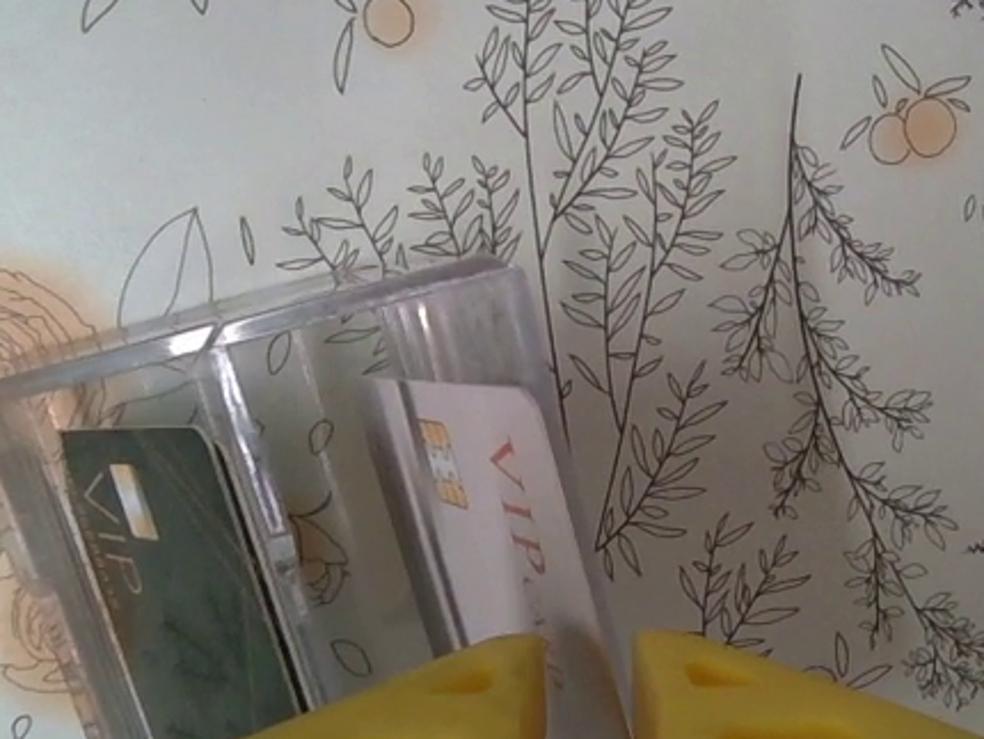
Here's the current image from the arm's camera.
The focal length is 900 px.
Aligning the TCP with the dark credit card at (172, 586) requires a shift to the left.
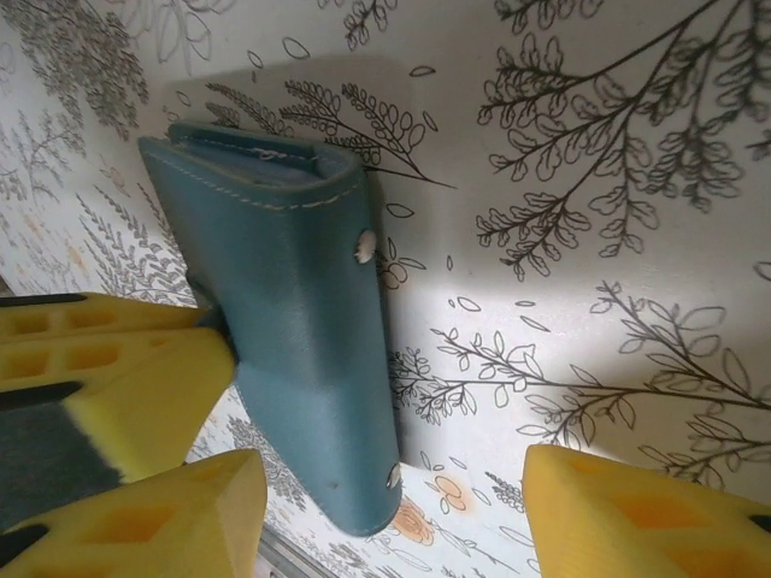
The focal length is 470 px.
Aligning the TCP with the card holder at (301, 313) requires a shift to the left.
